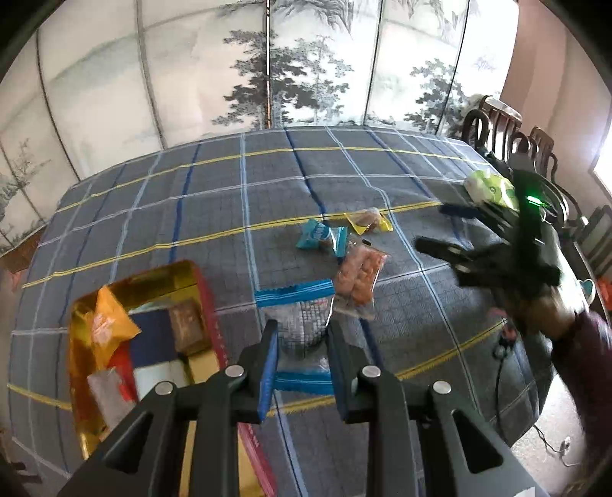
Input: Give me the depth of the red box located at 207,306. A rough figure will do. Write numbers in words.
Output: nineteen centimetres
Input: depth of the spot at 297,235
A rough figure will do. Write numbers in words.
Output: thirty centimetres
Input: How far away does the spot at 254,281 sit from the point where this was shot? A rough figure will do. Write numbers in words.
Output: twenty-six centimetres
Input: Let me know whether the spot at 317,123 is farther from the camera than 210 centimetres.
Output: no
Input: Who is nearer to the camera, the spot at 204,221 or the spot at 343,452?
Output: the spot at 343,452
